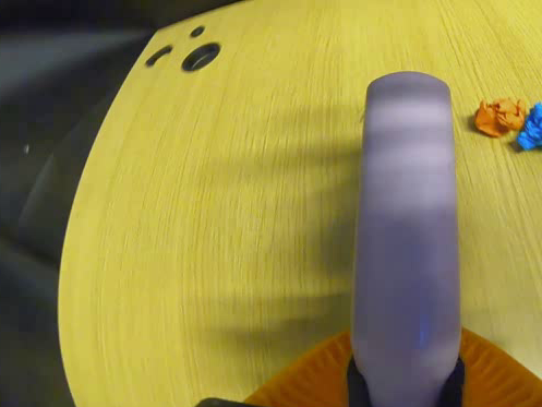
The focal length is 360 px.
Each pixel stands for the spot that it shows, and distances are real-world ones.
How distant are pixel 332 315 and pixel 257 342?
0.055m

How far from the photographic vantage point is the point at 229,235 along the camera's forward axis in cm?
25.4

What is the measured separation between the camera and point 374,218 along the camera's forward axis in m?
0.111

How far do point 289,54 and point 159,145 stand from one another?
162 millimetres

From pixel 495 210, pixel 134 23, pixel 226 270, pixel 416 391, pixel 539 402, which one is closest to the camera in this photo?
pixel 539 402

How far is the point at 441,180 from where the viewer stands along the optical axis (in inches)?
4.22

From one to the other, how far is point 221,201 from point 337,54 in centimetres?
17.9

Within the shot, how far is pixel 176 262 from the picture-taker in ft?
0.872

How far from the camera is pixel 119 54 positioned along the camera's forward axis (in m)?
0.451

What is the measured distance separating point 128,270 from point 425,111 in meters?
0.275

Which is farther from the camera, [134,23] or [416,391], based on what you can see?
[134,23]

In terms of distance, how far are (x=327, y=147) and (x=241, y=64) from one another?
163mm

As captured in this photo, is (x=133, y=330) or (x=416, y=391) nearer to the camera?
(x=416, y=391)

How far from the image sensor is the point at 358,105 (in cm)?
25.4

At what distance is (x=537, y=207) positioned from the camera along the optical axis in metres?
0.166

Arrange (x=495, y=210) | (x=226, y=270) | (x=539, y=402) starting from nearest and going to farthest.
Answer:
(x=539, y=402)
(x=495, y=210)
(x=226, y=270)

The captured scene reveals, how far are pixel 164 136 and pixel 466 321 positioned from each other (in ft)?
1.025

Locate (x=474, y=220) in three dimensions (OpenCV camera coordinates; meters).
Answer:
(0.120, 0.014, 0.183)

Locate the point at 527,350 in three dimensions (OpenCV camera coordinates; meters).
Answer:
(0.130, 0.100, 0.139)

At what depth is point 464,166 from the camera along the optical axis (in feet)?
0.654

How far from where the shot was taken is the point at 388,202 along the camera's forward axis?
11.0cm

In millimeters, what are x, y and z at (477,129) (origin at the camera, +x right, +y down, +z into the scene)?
(140, -58, 205)
